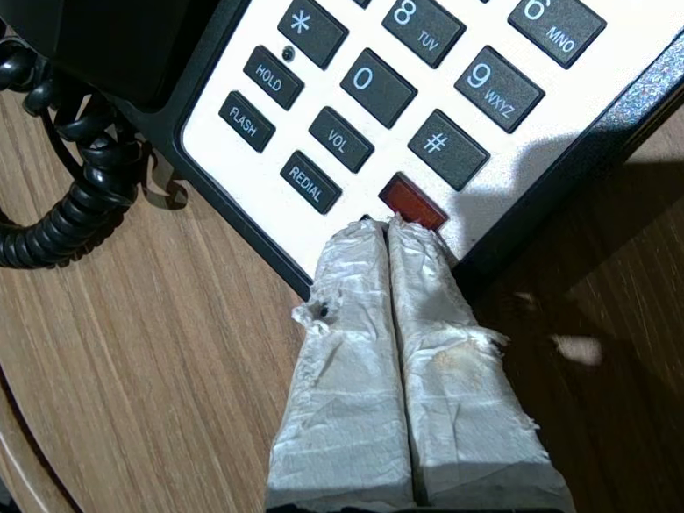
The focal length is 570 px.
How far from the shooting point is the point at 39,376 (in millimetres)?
235

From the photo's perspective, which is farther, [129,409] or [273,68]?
[129,409]

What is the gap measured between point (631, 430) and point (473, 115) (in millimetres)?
97

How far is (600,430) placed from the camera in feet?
0.504

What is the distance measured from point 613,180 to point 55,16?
13.9 centimetres

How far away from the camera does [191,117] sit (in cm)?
14.9

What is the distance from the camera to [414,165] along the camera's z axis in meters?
0.124

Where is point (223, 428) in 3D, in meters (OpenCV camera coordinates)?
(-0.044, 0.063, 0.203)

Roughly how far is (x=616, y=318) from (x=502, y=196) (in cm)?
5.7

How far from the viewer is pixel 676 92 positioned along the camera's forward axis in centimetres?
10.1

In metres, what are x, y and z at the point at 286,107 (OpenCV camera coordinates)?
(-0.013, -0.035, 0.135)

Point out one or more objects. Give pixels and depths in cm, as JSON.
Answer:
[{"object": "red key", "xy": [413, 201], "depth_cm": 12.5}]

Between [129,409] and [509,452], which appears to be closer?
[509,452]

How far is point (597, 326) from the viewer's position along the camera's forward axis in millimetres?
150

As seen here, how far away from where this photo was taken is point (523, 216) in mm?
116

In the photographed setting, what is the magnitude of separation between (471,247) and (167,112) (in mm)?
89

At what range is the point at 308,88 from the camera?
0.131 m

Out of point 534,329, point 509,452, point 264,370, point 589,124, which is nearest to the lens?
point 509,452
